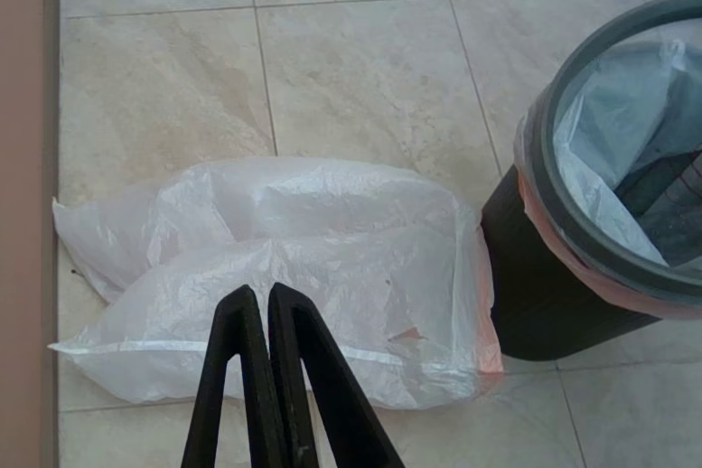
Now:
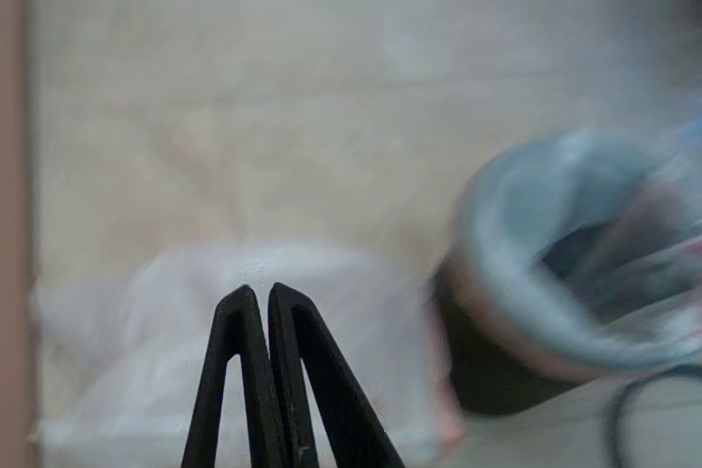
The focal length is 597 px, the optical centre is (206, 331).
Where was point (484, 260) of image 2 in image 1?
[552, 177]
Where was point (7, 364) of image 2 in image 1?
[24, 278]
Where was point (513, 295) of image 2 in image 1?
[582, 218]
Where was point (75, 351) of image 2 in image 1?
[95, 268]
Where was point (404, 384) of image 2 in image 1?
[446, 315]
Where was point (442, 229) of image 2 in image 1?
[495, 155]
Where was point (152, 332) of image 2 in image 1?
[177, 251]
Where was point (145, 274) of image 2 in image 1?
[172, 188]
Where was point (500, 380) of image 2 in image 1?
[551, 316]
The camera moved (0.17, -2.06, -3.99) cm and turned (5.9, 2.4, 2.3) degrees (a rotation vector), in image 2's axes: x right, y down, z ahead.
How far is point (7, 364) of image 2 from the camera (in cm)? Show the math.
In image 1: (24, 278)
Lens distortion: small
Corrected for the turn = (24, 278) rotated by (-5.9, -2.4, -2.3) degrees = (-4, 347)
Parallax in y = 347 − 364 = -17 px
Pixels from centre = 347 − 331 = 16 px
Depth = (focal length × move down − pixels from centre × move ahead) ÷ parallax = (597 × (-2.06) − 16 × (-3.99)) ÷ (-17) = (-1229.82 − (-63.84)) ÷ (-17) = -1165.98 ÷ (-17) = 68.6 cm
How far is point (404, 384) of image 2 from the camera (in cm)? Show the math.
In image 1: (446, 315)
Lens distortion: small
Corrected for the turn = (446, 315) rotated by (-5.9, -2.4, -2.3) degrees = (418, 367)
Parallax in y = 367 − 384 = -17 px
Pixels from centre = 367 − 331 = 36 px
Depth = (focal length × move down − pixels from centre × move ahead) ÷ parallax = (597 × (-2.06) − 36 × (-3.99)) ÷ (-17) = (-1229.82 − (-143.64)) ÷ (-17) = -1086.18 ÷ (-17) = 63.9 cm
